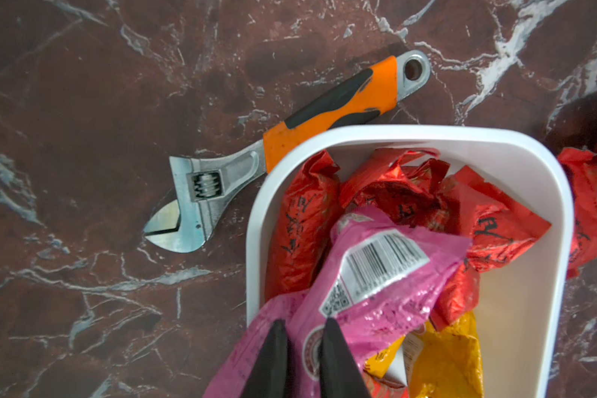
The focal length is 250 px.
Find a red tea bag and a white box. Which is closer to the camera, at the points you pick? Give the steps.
Red tea bag: at (577, 160), depth ≈ 18.3 cm
White box: at (519, 304), depth ≈ 14.9 cm
Depths: 14.9 < 18.3
Closer to the camera: white box
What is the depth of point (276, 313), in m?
0.098
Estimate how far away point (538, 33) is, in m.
0.180
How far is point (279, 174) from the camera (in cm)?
10.5
